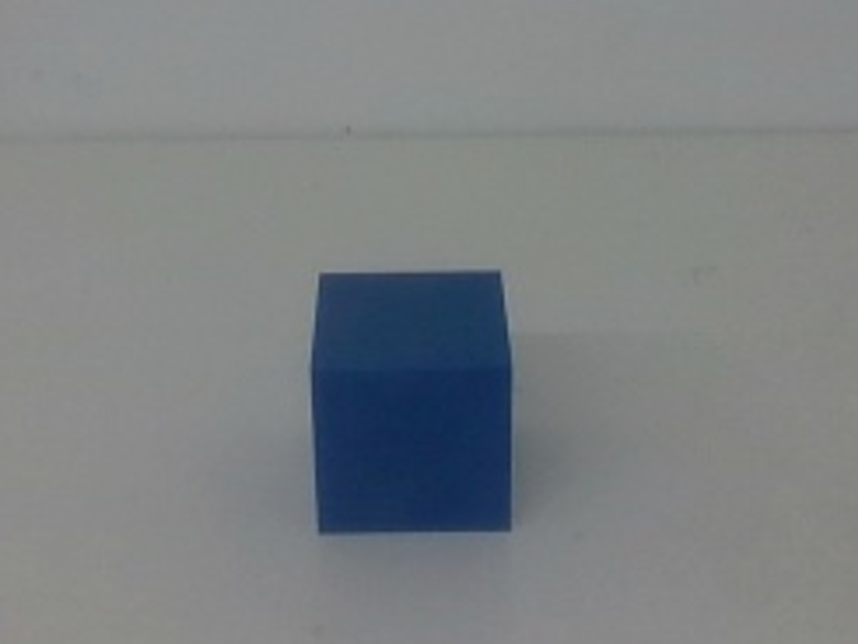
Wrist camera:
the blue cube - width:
5 cm
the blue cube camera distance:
42 cm
